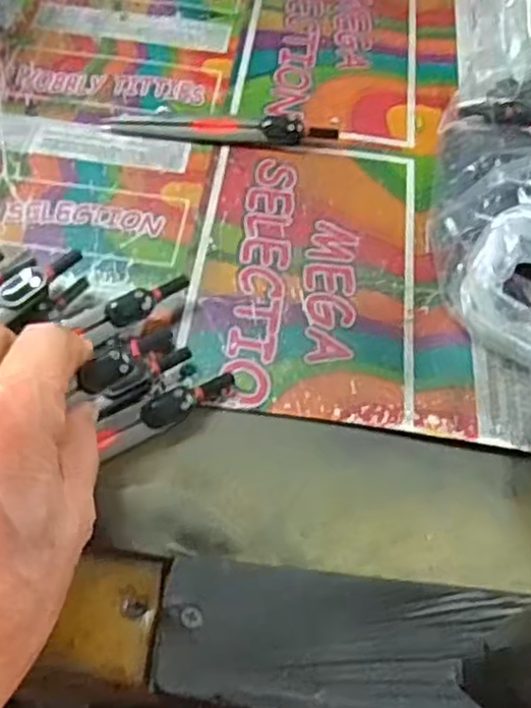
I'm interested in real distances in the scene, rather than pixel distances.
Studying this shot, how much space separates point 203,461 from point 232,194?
162 mm

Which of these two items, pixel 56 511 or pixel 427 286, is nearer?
pixel 56 511

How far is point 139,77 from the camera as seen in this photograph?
45.2 centimetres

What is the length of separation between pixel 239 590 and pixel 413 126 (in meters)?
0.298

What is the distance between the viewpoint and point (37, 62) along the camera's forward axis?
452mm

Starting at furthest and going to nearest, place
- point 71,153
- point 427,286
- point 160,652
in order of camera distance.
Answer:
point 71,153 > point 427,286 > point 160,652

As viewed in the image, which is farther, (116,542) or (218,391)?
(218,391)

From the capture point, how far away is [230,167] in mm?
411

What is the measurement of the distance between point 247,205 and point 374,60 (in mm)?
158

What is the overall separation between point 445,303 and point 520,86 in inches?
5.61

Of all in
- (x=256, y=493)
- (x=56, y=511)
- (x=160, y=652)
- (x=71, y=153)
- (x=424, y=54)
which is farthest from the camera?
(x=424, y=54)

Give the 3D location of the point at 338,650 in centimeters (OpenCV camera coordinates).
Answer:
(2.5, 10.4, 25.5)

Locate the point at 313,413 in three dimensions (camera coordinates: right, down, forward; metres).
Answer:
(0.021, 0.026, 0.321)

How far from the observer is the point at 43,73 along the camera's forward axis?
0.447 metres

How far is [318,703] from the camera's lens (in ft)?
0.802

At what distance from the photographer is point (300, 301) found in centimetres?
35.8

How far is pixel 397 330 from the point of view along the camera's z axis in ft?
1.161

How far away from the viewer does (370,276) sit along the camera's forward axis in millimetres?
372

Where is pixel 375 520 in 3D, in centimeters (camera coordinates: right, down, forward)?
(4.4, 6.7, 29.6)

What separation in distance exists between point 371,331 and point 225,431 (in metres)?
0.090

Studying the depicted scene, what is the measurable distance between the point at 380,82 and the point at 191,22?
0.132 meters

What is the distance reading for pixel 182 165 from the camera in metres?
0.409
